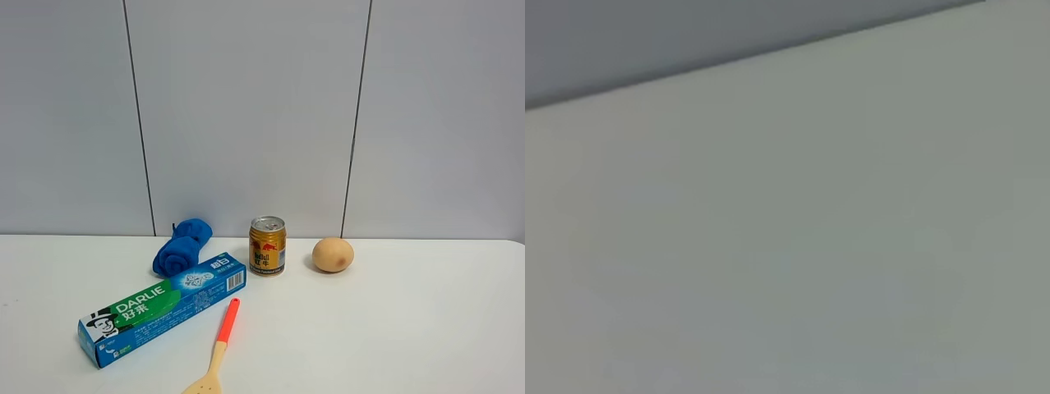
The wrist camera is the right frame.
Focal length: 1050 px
<question>Is the surface at (552,200) nearer the camera than the surface at (769,377), or is it the reverse?</question>
<answer>surface at (769,377)</answer>
<question>please estimate depth for the surface at (829,248)
Give it in meters. Leave out the unit.</question>
<answer>0.577</answer>
<question>Tell me if the surface at (570,205) is nearer to the camera than 1m.</question>
<answer>Yes</answer>
<question>Give me the range from the camera to the surface at (954,109). Give it in meters. Leave out the unit.</question>
<answer>0.622</answer>
<question>Is the gap between the camera and the surface at (902,344) smaller than 0.96m?</question>
<answer>Yes</answer>
